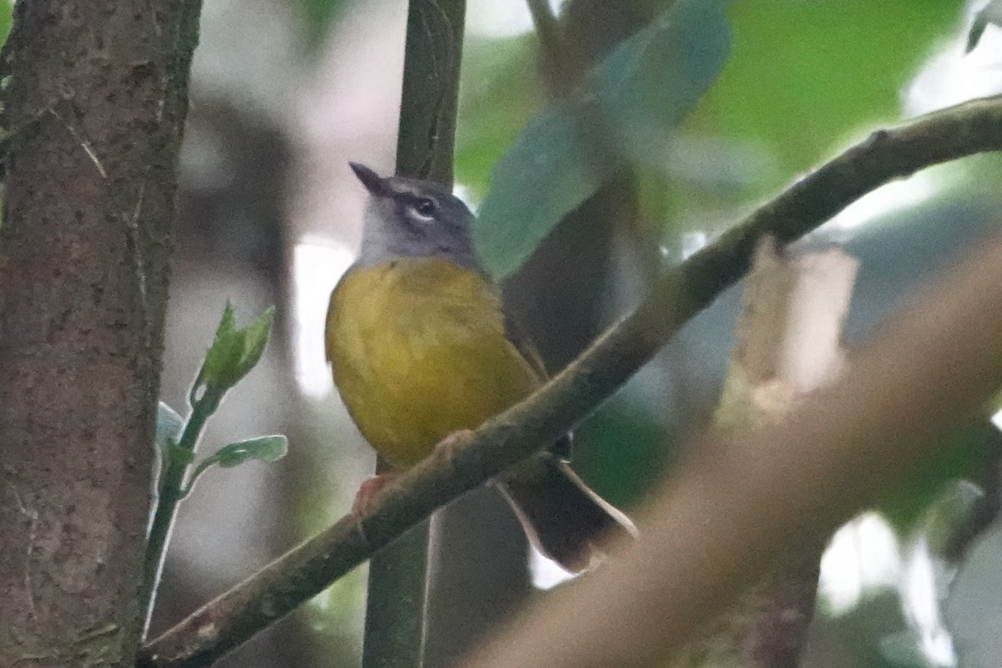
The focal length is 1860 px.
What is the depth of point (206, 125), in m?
0.629
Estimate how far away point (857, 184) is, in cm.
32.1
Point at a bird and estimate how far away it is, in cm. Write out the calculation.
Location: (447, 361)
Opposite edges: (351, 162), (577, 571)
Span in the image = sqrt((577 - 351)^2 + (571 - 162)^2) = 467 px
True span ≈ 13.2 cm
Depth = focal length * true span / span in the image = 1860 * 13.2 / 467 = 52.6 cm
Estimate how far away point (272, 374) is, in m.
0.623
